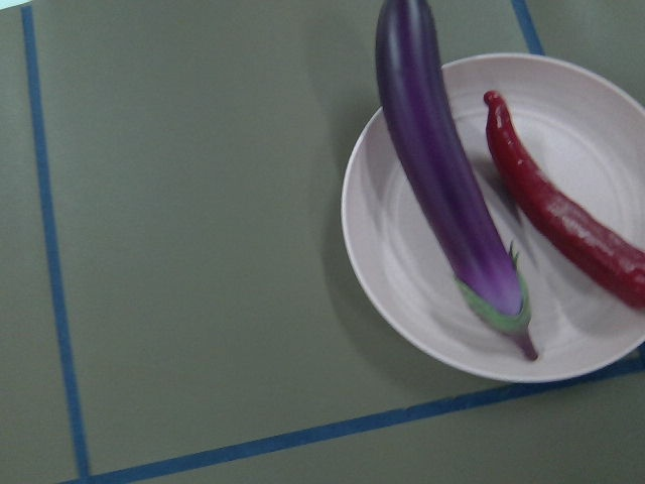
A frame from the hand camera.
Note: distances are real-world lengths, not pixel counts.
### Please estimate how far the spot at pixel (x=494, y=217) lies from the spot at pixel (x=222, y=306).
approximately 20.8 cm

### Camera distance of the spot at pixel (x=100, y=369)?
approximately 34.7 cm

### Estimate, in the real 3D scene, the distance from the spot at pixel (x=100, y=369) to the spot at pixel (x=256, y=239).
approximately 15.0 cm

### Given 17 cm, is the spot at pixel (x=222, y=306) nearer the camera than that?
no

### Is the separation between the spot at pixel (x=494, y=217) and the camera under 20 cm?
no

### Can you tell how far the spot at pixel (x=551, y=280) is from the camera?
approximately 32.1 cm

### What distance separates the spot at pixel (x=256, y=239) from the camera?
approximately 35.1 cm

